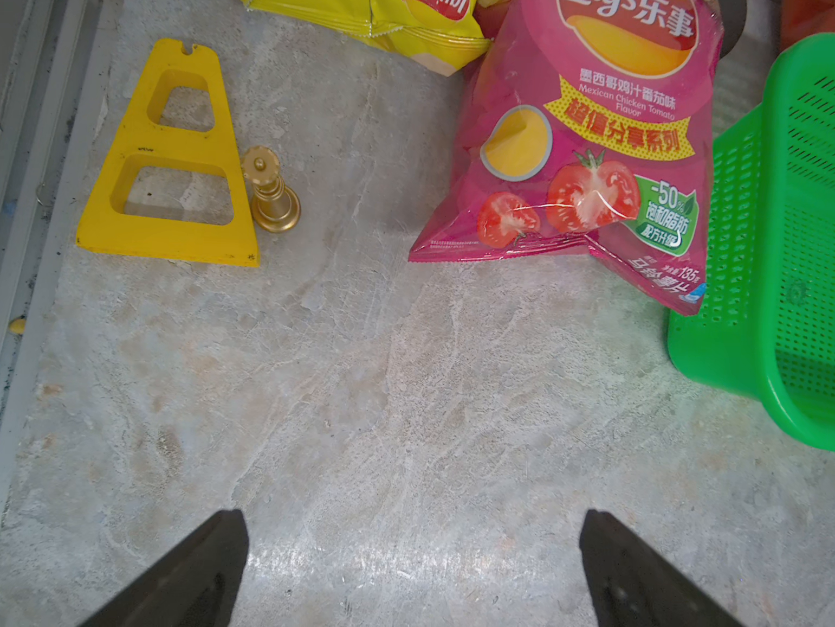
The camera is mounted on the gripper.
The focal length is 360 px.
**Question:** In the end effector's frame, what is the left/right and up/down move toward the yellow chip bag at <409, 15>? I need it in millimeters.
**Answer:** left by 4 mm and up by 140 mm

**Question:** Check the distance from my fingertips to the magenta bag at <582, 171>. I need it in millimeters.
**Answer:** 190 mm

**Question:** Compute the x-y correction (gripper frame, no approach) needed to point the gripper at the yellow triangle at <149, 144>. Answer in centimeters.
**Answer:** left by 16.1 cm and up by 7.5 cm

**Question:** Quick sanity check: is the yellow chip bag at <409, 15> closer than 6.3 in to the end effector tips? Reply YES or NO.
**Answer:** NO

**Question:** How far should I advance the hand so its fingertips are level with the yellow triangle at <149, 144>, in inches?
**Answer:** 7.0 in

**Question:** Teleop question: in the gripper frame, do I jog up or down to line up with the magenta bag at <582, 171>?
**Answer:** up

